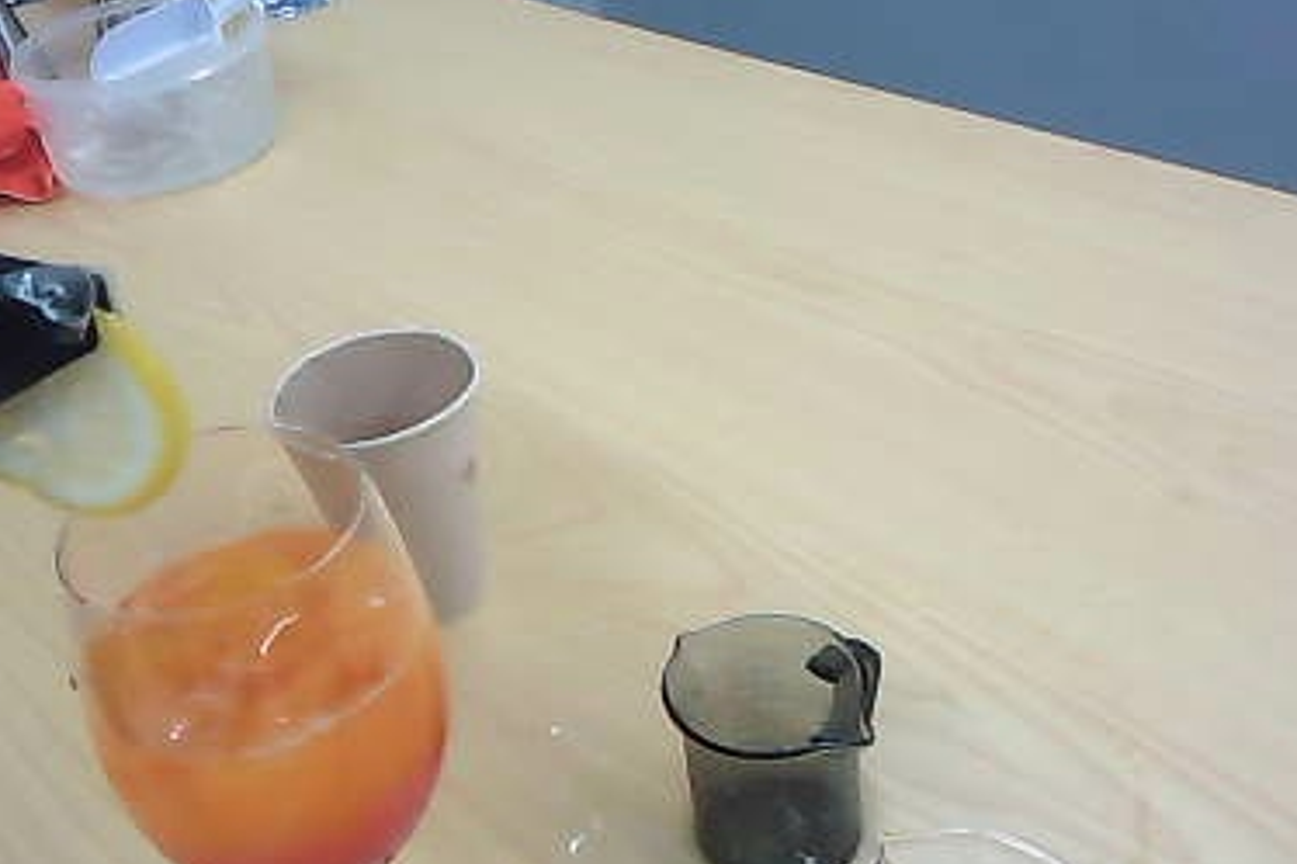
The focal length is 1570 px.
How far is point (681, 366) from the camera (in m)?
0.706
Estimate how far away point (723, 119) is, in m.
0.914
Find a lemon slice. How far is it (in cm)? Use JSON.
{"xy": [91, 438], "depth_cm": 30.9}
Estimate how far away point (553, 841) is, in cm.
49.2
